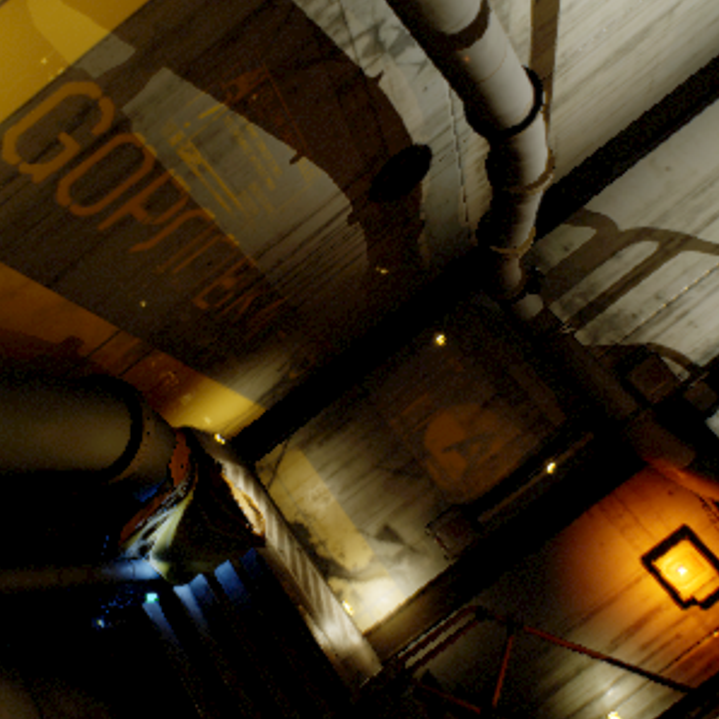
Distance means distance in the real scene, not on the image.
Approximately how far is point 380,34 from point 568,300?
666 centimetres

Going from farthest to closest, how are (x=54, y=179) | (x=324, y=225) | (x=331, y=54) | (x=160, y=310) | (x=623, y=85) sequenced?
(x=623, y=85), (x=324, y=225), (x=160, y=310), (x=331, y=54), (x=54, y=179)

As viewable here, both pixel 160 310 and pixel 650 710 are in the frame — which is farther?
pixel 650 710

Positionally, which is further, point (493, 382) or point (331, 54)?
point (493, 382)

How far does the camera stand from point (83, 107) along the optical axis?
481cm

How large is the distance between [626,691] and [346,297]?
618 centimetres

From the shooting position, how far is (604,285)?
12.0 metres

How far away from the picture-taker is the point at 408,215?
9.65 m

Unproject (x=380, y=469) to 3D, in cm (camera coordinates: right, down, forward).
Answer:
(23, 159, 1194)

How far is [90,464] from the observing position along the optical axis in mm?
6283

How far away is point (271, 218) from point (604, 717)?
784 centimetres

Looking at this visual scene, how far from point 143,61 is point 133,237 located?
183 centimetres

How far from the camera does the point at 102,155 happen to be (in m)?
5.29

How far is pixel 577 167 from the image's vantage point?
12.2 m

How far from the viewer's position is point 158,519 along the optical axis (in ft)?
28.6

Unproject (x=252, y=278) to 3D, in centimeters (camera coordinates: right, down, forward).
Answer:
(-121, -91, 831)

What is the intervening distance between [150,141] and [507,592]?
8299 mm

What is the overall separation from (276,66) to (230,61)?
1.59 ft

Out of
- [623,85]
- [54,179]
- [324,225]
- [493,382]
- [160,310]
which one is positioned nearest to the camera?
[54,179]

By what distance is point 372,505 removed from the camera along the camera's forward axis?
1185 centimetres

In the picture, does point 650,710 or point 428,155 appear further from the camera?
point 650,710

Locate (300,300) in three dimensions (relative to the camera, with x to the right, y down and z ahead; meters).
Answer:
(-0.79, -0.78, 9.60)

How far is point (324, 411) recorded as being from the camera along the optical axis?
12283mm
